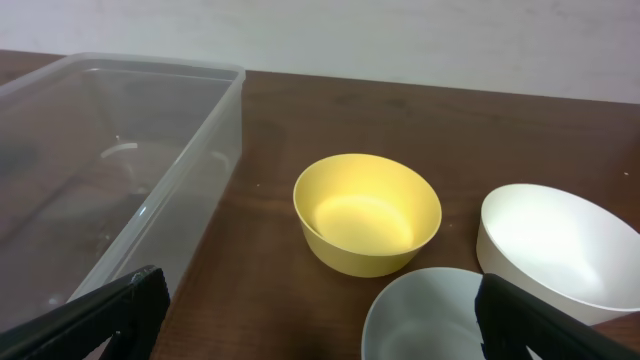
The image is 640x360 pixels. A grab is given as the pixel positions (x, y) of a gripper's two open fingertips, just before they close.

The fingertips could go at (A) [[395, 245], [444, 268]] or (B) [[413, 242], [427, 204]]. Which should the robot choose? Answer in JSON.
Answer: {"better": "A", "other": "slips"}

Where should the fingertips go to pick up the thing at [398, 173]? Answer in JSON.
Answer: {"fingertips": [[392, 219], [450, 224]]}

